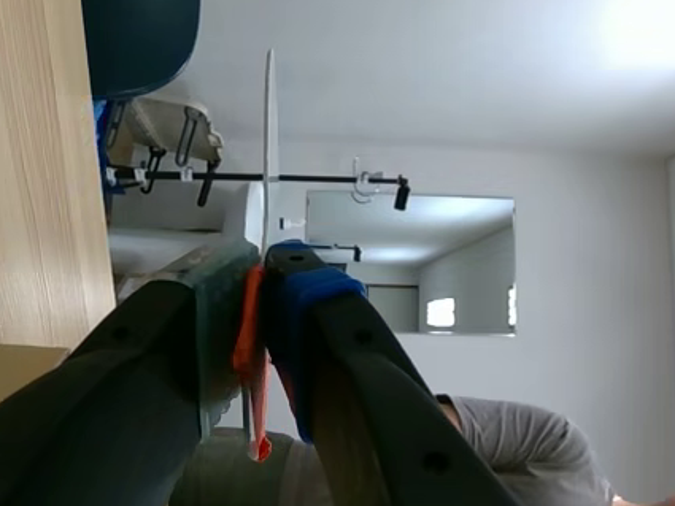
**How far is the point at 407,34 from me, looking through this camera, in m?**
1.712 m or so.

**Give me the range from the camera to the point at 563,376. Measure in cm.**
Roughly 255.3 cm from the viewpoint.

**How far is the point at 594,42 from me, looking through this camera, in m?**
1.739 m.

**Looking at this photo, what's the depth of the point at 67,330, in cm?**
46.8 cm, roughly.

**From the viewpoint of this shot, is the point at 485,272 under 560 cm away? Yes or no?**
Yes

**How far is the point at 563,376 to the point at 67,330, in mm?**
Around 2409 mm.

